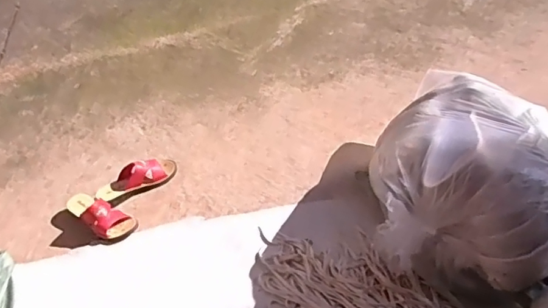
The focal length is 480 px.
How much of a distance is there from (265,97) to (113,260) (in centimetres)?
75.2

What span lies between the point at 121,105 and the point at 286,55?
64.5 cm

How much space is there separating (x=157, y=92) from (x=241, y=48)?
1.310ft

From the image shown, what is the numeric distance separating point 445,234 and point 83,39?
5.855 ft

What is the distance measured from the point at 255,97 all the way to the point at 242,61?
0.807 feet

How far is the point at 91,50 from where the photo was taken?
2044 mm

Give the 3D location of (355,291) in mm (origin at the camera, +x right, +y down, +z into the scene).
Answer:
(175, 295, 1018)

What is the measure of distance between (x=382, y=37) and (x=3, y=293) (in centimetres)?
151.8

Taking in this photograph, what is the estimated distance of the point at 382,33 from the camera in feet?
6.19

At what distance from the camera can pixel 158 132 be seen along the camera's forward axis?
1566 mm

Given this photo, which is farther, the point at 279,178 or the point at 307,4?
the point at 307,4

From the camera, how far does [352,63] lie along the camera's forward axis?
1.77 metres

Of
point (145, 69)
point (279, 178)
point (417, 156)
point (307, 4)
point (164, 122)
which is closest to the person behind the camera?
point (417, 156)

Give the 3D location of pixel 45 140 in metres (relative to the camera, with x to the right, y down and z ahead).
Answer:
(-0.767, -0.044, 1.600)

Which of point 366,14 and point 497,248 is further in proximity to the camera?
point 366,14

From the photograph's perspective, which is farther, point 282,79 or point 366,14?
point 366,14

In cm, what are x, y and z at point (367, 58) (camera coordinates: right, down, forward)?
(34.8, -35.5, 177.1)

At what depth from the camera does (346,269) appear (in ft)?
3.55

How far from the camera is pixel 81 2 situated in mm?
2480

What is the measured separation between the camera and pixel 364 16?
2.00 metres

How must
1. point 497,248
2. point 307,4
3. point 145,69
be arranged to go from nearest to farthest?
point 497,248 < point 145,69 < point 307,4

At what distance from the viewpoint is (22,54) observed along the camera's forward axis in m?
2.10

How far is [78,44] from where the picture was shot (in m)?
2.10
